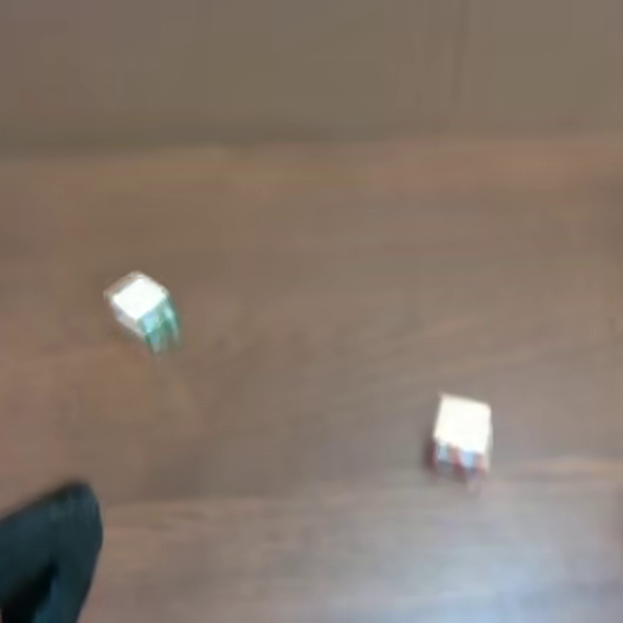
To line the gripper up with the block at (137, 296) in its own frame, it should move 16.9cm to the left and 8.7cm down.
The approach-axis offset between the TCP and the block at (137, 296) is 27.9cm.
